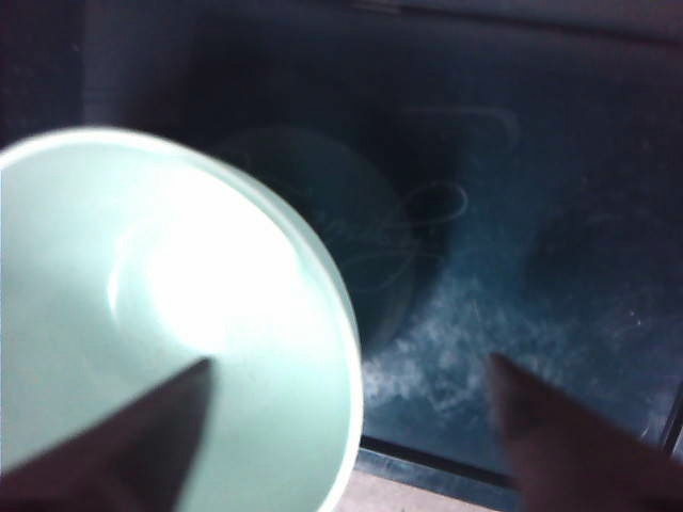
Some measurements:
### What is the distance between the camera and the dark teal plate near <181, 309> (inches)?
6.4 in

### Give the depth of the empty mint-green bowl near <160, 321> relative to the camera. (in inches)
6.4 in

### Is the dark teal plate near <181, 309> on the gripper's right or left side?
Left

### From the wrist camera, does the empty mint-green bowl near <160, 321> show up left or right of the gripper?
Left

